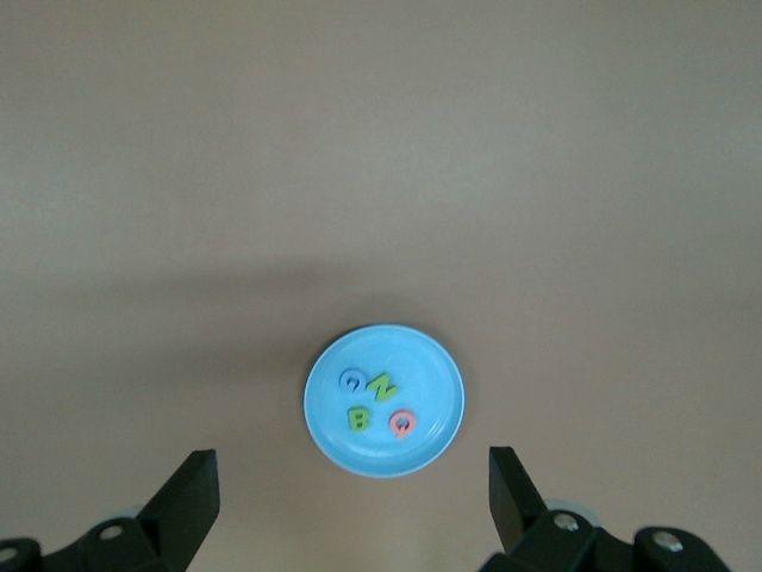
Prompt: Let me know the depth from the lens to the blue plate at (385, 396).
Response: approx. 0.579 m

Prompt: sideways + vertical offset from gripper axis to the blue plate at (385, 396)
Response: right 0.017 m; down 0.123 m

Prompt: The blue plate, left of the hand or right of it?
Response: right

